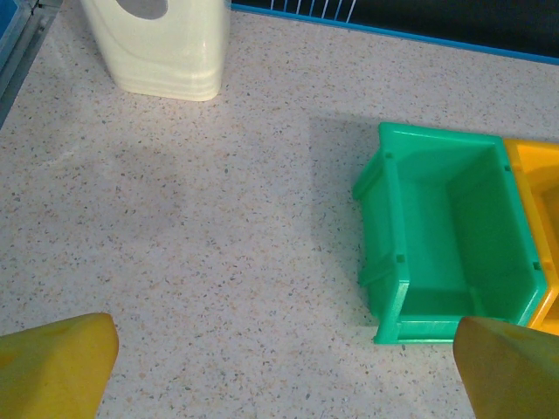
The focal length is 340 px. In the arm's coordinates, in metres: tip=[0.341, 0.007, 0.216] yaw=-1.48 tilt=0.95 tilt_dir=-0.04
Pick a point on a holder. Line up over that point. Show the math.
Holder: pixel (157, 44)
Where the gripper would land: (240, 362)
Offset right in the picture: about -0.094 m
Offset up in the picture: about 0.259 m
Picture right, in the arm's axes = (cos(yaw), sin(yaw)) = (cos(-1.48), sin(-1.48)) = (0.091, -0.996)
Picture up, in the arm's axes = (-sin(yaw), cos(yaw)) = (0.996, 0.091)
Move = offset right * picture right + offset up * picture up = -0.094 * (0.091, -0.996) + 0.259 * (0.996, 0.091) = (0.249, 0.117) m
Target = tip + move = (0.341, 0.007) + (0.249, 0.117) = (0.590, 0.124) m
Distance to move = sqrt(0.249^2 + 0.117^2) = 0.275 m
Lined up before moving (within 0.02 m)? 0.275 >= 0.02, so no
